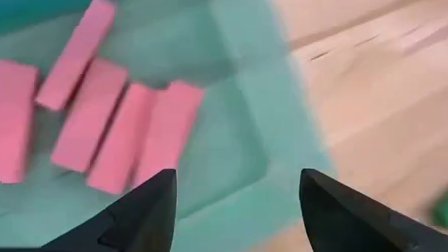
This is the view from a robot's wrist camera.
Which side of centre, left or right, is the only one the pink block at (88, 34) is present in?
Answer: Left.
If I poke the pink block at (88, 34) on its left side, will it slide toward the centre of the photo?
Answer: Yes.
